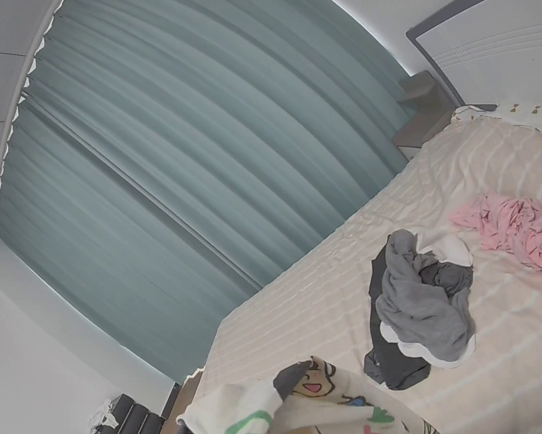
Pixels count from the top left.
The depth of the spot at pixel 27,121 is 142.1 cm.
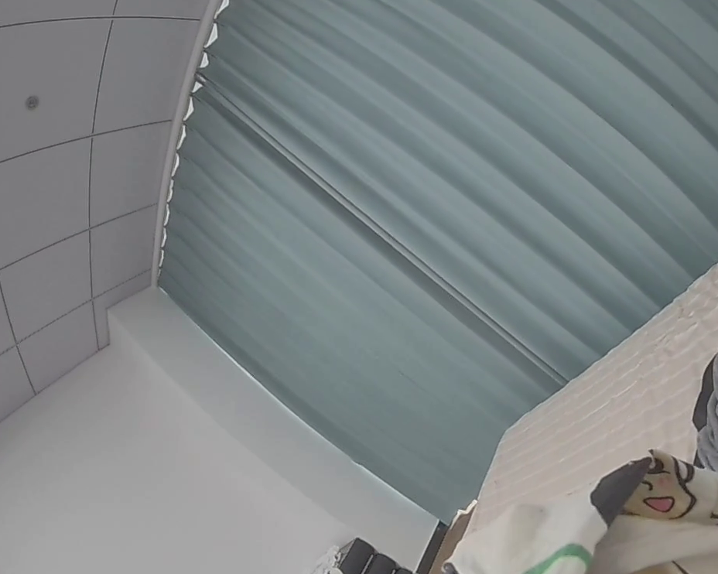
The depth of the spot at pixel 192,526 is 239.6 cm.
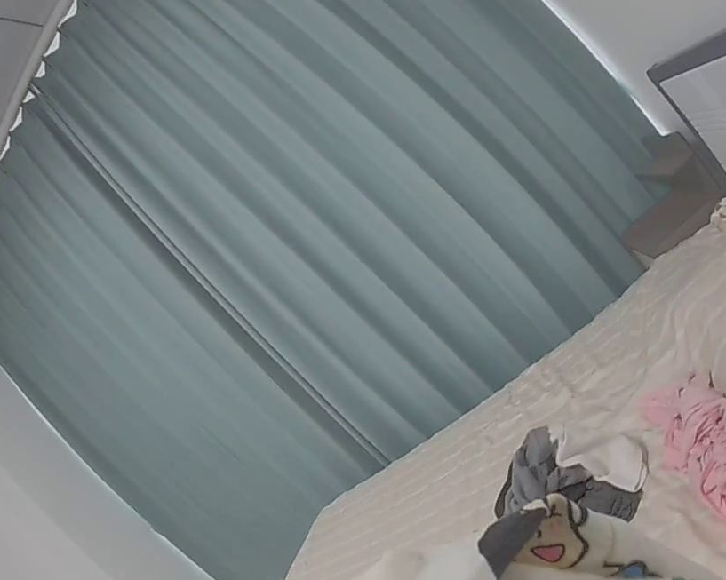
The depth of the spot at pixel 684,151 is 120.5 cm.
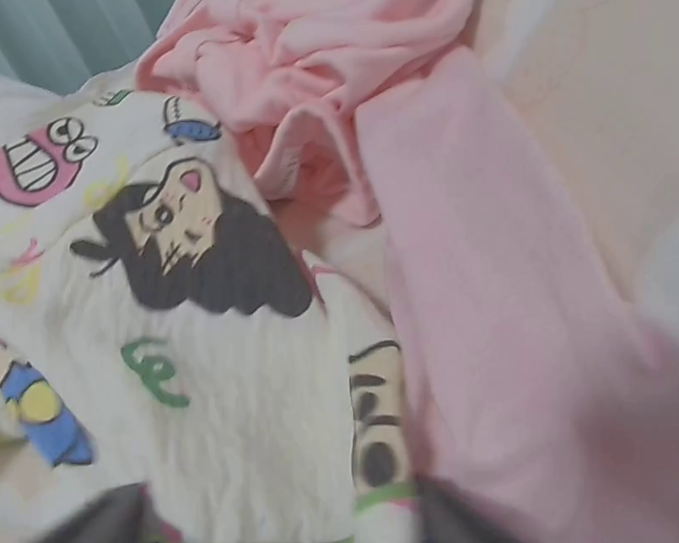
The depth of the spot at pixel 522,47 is 10.4 cm.
